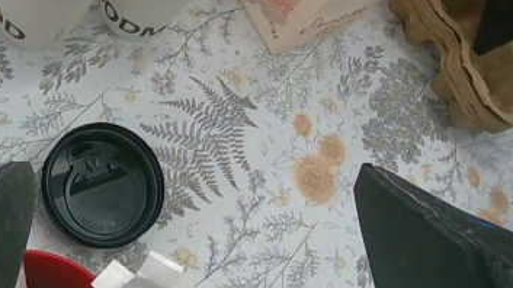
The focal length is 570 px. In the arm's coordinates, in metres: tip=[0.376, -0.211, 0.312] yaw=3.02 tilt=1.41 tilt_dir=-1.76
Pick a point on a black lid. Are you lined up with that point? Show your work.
Black lid: pixel (101, 175)
Going straight down, the gripper lands at: (85, 275)
Gap right in the image ≈ 0.037 m
Gap up in the image ≈ 0.110 m
Image right, in the arm's axes = (cos(yaw), sin(yaw)) = (cos(3.02), sin(3.02)) = (-0.993, 0.121)
Image up, in the arm's axes = (-sin(yaw), cos(yaw)) = (-0.121, -0.993)
Move = gap right × image right + gap up × image up = 0.037 × (-0.993, 0.121) + 0.110 × (-0.121, -0.993) = (-0.050, -0.105) m
Target = tip + move = (0.376, -0.211) + (-0.050, -0.105) = (0.326, -0.316) m
Length of the move = √((-0.050)² + (-0.105)²) = 0.116 m
Lined up (within 0.02 m)? 0.116 ≥ 0.02, so no
